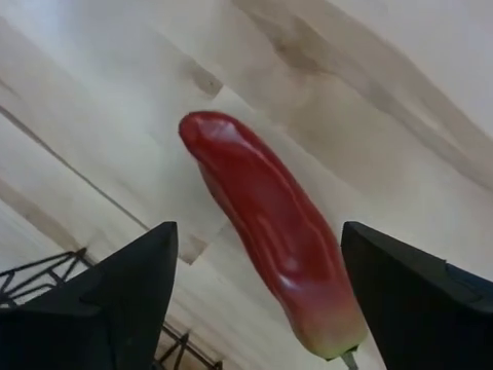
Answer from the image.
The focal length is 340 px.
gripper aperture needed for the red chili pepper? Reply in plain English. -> Somewhere near 36 millimetres.
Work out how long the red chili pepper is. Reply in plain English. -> I'd put the red chili pepper at 117 millimetres.
